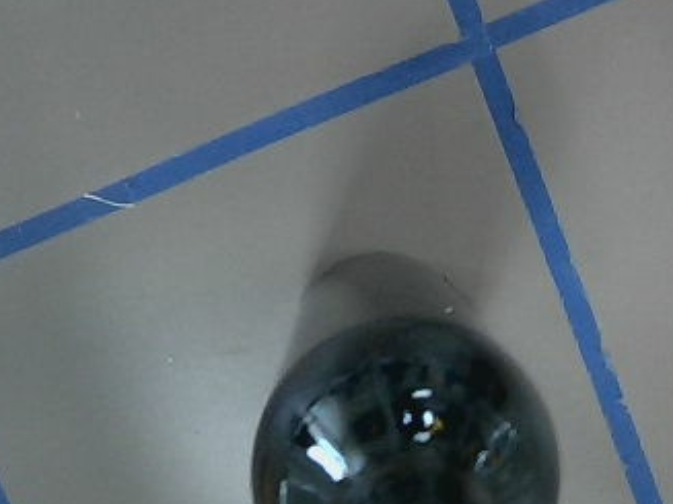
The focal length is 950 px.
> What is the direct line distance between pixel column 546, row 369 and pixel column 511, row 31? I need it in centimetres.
13.1 cm
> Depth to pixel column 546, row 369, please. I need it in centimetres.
37.3 cm
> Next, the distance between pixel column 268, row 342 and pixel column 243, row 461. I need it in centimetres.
5.0 cm
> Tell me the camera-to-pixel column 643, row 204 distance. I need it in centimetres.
36.4 cm
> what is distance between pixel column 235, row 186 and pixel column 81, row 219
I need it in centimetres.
6.1 cm
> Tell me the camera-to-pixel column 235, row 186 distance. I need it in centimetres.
36.4 cm
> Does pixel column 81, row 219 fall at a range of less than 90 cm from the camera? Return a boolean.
true
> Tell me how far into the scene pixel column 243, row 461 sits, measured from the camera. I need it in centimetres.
38.0 cm
